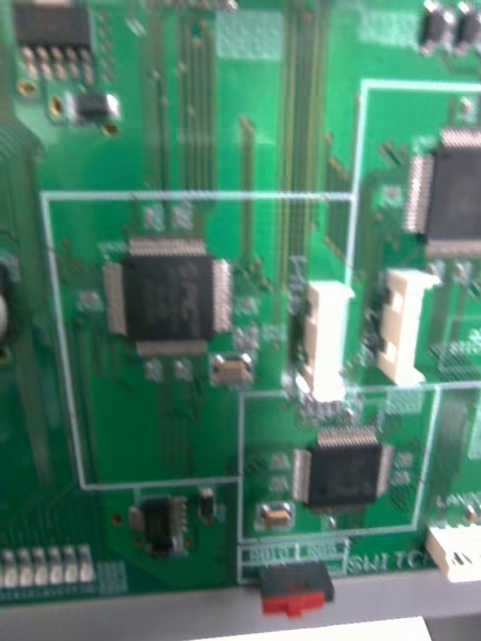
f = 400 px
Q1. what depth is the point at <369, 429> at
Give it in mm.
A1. Depth: 53 millimeters.

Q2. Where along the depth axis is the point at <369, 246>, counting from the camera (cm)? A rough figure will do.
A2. I'd say 5 centimeters.

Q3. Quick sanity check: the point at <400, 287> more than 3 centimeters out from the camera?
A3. Yes

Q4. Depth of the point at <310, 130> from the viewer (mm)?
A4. Roughly 41 millimeters from the viewpoint.

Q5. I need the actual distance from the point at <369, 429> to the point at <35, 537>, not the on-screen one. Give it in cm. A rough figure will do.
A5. Looks like 5 centimeters.

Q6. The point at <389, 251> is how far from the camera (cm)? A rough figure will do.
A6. That's 5 centimeters.

